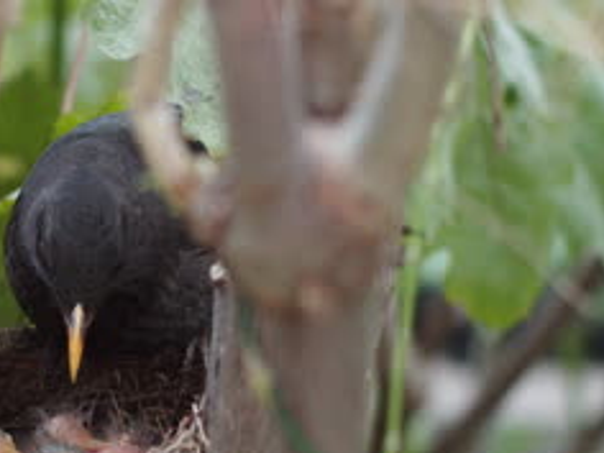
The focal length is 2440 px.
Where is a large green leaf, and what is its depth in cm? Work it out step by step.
Location: (533, 175)
Edges: (502, 326), (556, 52)
Span in the image = sqrt((556 - 502)**2 + (326 - 52)**2) = 279 px
Physical span ~ 11.8 cm
Depth = focal length * physical span / span in the image = 2440 * 11.8 / 279 = 103.2 cm
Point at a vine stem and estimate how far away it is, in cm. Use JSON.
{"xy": [400, 369], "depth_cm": 108.8}
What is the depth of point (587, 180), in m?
1.046
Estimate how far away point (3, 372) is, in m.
1.187
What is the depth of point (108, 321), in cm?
122.1
